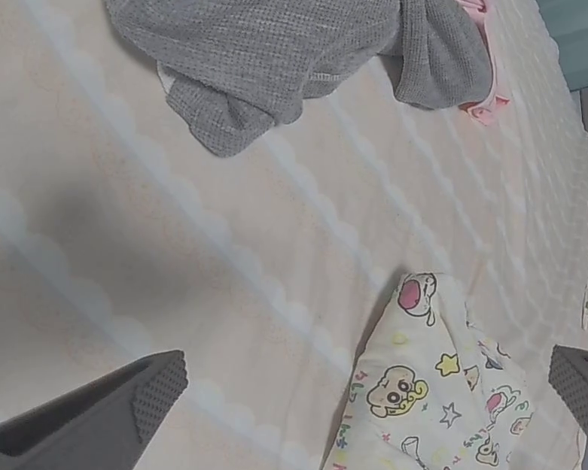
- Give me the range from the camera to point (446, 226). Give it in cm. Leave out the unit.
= 40.2
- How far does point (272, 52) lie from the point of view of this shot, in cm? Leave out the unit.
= 20.8
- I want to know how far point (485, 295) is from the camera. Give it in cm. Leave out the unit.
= 45.7
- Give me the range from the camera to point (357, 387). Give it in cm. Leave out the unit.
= 28.6
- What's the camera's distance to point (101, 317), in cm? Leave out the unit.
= 19.3
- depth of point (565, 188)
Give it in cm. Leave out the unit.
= 81.5
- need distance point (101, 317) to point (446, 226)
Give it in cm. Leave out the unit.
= 33.8
